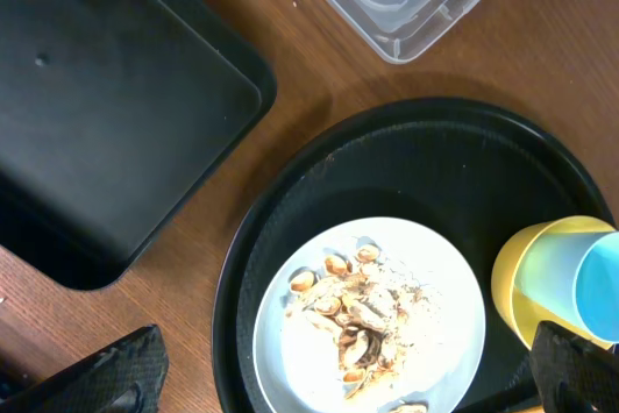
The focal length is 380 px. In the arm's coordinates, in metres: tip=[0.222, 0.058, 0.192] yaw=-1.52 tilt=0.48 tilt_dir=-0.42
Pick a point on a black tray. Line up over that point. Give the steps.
Black tray: at (127, 88)
Where the gripper would land: (289, 246)
Offset right in the image: about -0.112 m
Offset up in the image: about 0.113 m
Image right, in the arm's axes = (cos(yaw), sin(yaw)) = (cos(-1.52), sin(-1.52)) = (0.051, -0.999)
Image up, in the arm's axes = (-sin(yaw), cos(yaw)) = (0.999, 0.051)
Move = offset right * image right + offset up * image up = -0.112 * (0.051, -0.999) + 0.113 * (0.999, 0.051) = (0.107, 0.118) m
Target = tip + move = (0.222, 0.058) + (0.107, 0.118) = (0.329, 0.176) m
Distance to move = sqrt(0.107^2 + 0.118^2) = 0.159 m
Lined up before the move (within 0.02 m)? 0.159 >= 0.02, so no
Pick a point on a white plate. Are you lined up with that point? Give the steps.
White plate: at (296, 368)
Where the gripper would land: (289, 246)
Offset right in the image: about 0.005 m
Offset up in the image: about -0.096 m
Image right, in the arm's axes = (cos(yaw), sin(yaw)) = (cos(-1.52), sin(-1.52)) = (0.051, -0.999)
Image up, in the arm's axes = (-sin(yaw), cos(yaw)) = (0.999, 0.051)
Move = offset right * image right + offset up * image up = 0.005 * (0.051, -0.999) + (-0.096) * (0.999, 0.051) = (-0.096, -0.010) m
Target = tip + move = (0.222, 0.058) + (-0.096, -0.010) = (0.126, 0.048) m
Distance to move = sqrt((-0.096)^2 + (-0.010)^2) = 0.097 m
Lined up (within 0.02 m)? 0.097 >= 0.02, so no
